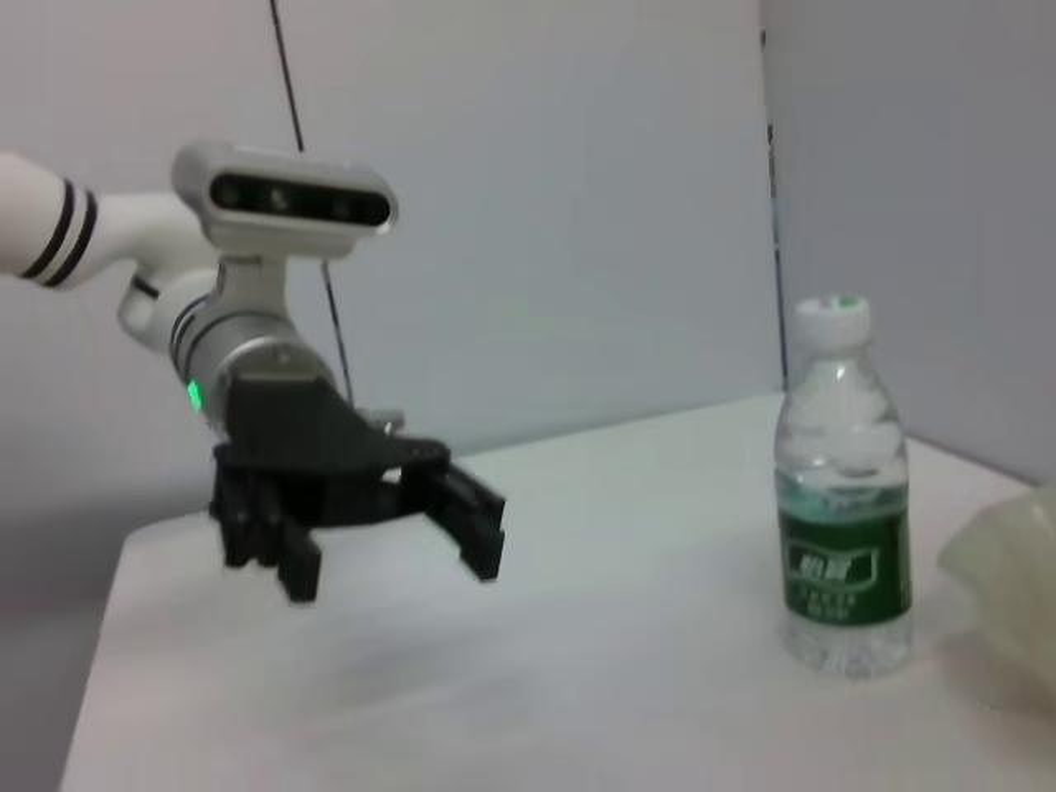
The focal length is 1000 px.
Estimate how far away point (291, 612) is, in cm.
62.4
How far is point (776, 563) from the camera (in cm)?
61.0
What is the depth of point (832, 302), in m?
0.450
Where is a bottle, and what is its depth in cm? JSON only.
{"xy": [842, 466], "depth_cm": 45.0}
